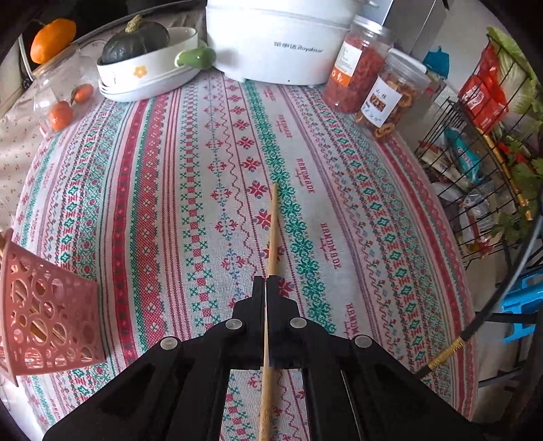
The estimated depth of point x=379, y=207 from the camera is 19 centimetres.
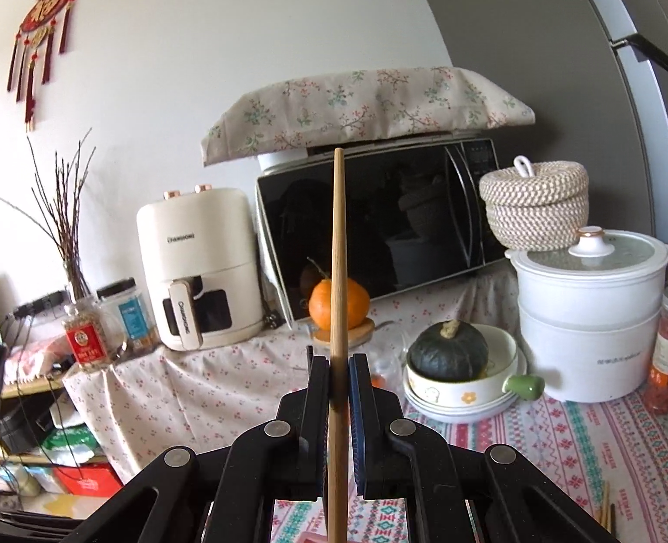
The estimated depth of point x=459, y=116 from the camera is 50 centimetres.
